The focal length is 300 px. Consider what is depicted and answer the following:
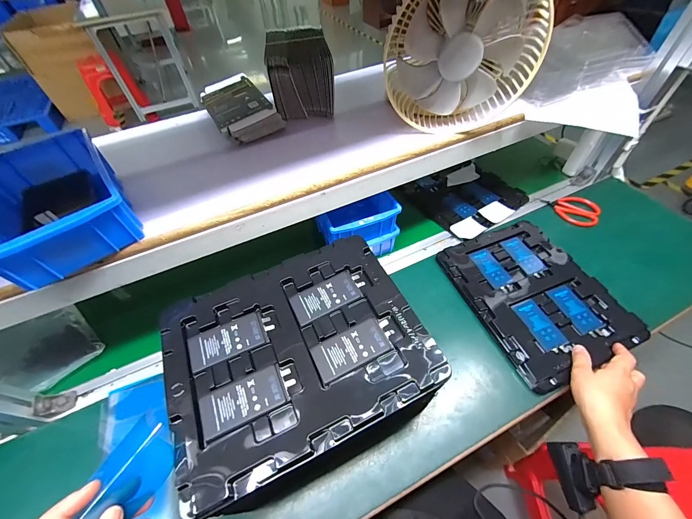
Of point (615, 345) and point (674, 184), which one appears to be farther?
point (674, 184)

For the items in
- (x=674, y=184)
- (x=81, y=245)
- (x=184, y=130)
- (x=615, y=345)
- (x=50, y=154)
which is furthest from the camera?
(x=674, y=184)

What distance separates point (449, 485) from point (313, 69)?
67.6 centimetres

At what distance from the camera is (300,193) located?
0.396 metres

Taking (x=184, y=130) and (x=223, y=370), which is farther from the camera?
(x=184, y=130)

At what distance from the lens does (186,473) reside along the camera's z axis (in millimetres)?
263

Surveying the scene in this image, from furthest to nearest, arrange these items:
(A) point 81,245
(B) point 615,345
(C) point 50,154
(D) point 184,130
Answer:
(D) point 184,130 > (B) point 615,345 > (C) point 50,154 > (A) point 81,245

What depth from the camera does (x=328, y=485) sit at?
1.262 ft

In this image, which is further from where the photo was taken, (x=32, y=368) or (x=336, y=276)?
(x=32, y=368)

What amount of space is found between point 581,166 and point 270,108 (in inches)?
27.69

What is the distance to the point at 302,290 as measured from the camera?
1.244 feet

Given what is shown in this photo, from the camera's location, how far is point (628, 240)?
62.2 centimetres

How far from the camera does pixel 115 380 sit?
48.6 cm

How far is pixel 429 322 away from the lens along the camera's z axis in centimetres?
52.1

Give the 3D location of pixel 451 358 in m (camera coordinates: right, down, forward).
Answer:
(0.173, 0.161, 0.487)

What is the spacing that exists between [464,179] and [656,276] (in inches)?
16.38

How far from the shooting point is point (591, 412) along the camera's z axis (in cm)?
36.9

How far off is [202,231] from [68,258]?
0.424 feet

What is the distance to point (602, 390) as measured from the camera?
1.244ft

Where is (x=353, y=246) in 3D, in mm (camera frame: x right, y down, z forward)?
(10, -17, 403)

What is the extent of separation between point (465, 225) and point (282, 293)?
428mm

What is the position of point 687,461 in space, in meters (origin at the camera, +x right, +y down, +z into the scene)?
(0.702, 0.414, 0.613)

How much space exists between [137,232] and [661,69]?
0.865m
